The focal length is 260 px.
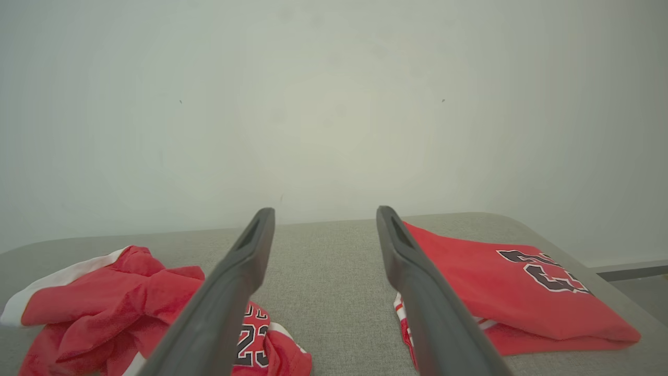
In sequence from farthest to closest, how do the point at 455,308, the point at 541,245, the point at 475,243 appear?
the point at 541,245 → the point at 475,243 → the point at 455,308

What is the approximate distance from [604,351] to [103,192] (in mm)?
936

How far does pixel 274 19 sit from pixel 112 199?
58.3cm

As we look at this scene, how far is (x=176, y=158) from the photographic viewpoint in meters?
0.592

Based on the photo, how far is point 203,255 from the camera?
1.274ft

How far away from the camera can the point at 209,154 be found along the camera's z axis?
0.589m

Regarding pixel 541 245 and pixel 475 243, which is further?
pixel 541 245

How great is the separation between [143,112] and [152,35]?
0.159m

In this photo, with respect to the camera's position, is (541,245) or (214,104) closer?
(541,245)

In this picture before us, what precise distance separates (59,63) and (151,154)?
0.267 metres

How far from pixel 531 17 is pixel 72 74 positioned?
984 mm

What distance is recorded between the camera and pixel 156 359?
2.09 inches

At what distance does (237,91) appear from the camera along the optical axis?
1.779 ft

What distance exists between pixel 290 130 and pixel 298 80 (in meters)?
0.104

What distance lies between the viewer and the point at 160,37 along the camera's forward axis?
50.4 centimetres

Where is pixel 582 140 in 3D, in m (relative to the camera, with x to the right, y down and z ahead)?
(0.589, -0.155, 0.576)

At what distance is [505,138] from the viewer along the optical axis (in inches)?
22.69

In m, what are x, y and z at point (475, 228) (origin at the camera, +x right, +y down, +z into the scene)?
(0.241, 0.039, 0.430)

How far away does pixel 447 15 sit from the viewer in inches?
19.44

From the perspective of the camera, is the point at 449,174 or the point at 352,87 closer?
the point at 352,87

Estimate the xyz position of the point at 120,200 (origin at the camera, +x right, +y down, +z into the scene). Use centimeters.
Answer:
(-54.3, -1.5, 63.0)

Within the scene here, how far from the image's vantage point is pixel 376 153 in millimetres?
590

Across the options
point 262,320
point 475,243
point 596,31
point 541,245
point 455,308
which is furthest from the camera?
point 596,31
